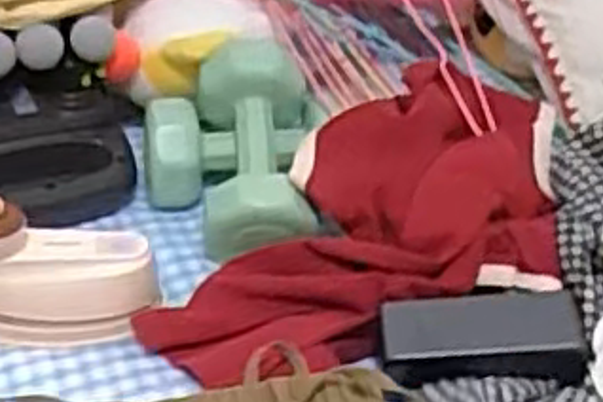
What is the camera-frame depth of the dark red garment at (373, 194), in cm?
79.2
